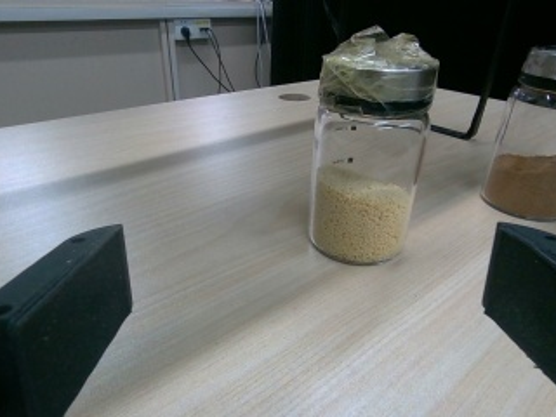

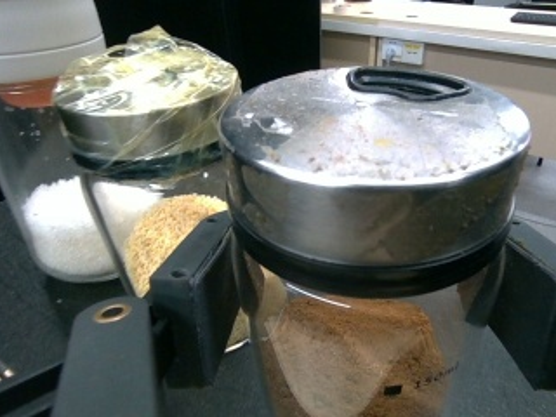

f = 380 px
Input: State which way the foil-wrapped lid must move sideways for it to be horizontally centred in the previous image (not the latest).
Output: Left.
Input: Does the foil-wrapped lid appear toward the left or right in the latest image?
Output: Left.
